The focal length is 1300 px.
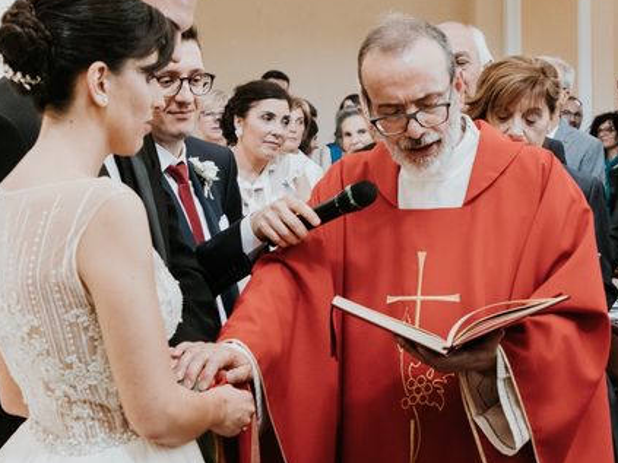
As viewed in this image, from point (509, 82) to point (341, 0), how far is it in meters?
10.7

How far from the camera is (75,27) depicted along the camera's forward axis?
221 centimetres

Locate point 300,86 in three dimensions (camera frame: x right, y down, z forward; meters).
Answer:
(-0.10, -1.64, 14.77)

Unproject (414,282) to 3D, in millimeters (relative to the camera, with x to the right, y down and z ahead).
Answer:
(245, 119, 3025)

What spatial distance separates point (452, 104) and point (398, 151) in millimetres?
168

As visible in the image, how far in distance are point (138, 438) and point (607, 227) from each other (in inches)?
113

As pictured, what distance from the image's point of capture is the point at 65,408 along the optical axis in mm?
2227

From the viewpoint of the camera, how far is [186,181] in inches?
168

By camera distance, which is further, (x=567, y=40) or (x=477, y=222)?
(x=567, y=40)

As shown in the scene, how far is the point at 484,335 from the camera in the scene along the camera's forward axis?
2.57m

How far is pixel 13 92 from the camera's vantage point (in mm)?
2454

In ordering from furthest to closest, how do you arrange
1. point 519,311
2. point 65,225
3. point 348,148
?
1. point 348,148
2. point 519,311
3. point 65,225

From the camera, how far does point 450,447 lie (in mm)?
2954

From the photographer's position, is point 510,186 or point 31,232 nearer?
point 31,232

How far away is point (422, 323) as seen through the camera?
2.98 m

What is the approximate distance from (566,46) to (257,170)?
320 inches

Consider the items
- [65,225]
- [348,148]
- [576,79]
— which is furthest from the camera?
[576,79]

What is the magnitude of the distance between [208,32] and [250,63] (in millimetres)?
582

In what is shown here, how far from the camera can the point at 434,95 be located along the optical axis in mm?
2969

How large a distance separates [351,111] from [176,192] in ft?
12.8

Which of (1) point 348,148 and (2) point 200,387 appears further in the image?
(1) point 348,148

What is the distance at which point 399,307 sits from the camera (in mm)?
3017

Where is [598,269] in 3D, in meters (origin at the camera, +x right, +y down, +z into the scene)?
(0.65, 0.08, 2.88)
